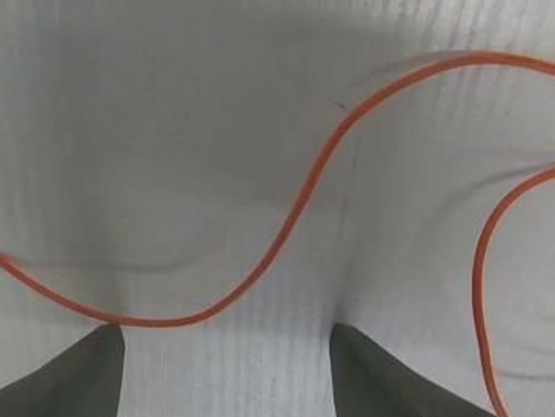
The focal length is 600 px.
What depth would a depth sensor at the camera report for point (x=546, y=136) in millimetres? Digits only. 134
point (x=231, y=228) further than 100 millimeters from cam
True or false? True
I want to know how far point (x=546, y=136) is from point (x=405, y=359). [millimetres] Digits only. 64
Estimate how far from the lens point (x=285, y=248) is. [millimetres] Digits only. 145
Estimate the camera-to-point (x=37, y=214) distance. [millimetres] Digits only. 142
